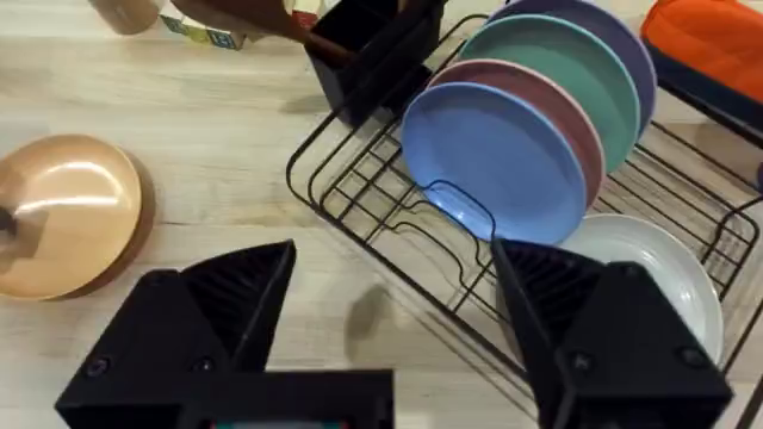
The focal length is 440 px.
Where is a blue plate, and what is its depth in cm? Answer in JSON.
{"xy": [483, 143], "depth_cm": 38.5}
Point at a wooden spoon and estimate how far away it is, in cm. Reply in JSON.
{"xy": [247, 17], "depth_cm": 32.8}
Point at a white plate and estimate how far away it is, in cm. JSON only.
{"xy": [613, 237], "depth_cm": 42.9}
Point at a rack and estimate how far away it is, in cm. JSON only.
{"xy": [348, 178], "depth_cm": 47.6}
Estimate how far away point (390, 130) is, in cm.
49.4
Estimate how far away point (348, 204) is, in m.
0.462
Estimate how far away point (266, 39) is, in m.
0.535
